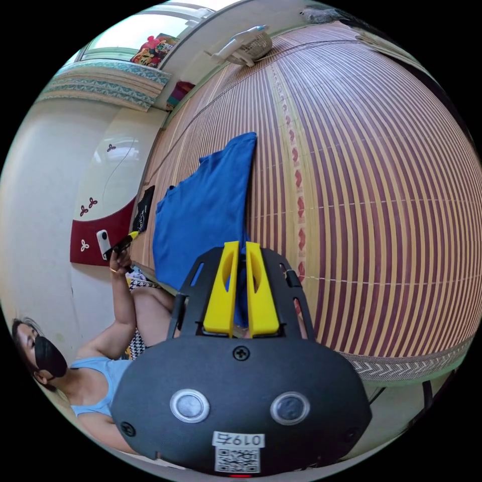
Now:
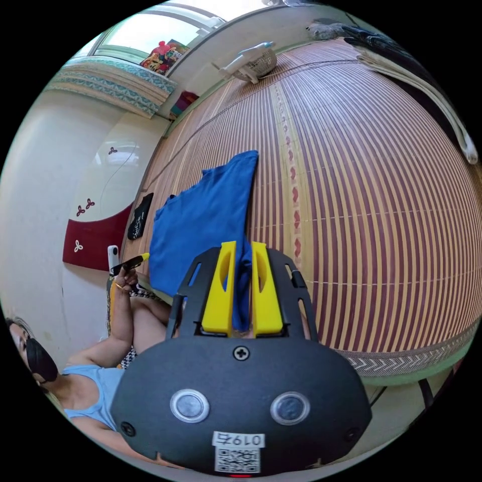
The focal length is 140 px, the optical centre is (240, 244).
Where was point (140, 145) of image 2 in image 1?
[139, 139]
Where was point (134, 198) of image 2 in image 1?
[137, 192]
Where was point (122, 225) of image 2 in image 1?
[127, 220]
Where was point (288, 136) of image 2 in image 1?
[288, 115]
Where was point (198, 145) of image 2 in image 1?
[195, 132]
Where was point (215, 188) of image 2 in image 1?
[212, 175]
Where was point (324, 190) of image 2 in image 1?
[331, 173]
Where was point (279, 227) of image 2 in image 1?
[281, 216]
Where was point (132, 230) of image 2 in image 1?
[137, 224]
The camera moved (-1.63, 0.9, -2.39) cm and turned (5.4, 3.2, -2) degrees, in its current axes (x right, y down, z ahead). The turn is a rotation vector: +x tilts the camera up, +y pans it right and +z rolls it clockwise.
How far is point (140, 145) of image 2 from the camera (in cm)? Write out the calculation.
Match in image 1: (139, 139)
Lens distortion: too large to triangulate
Estimated depth: about 136.2 cm
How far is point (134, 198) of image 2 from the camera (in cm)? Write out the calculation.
Match in image 1: (137, 192)
Lens distortion: too large to triangulate
Estimated depth: about 136.8 cm
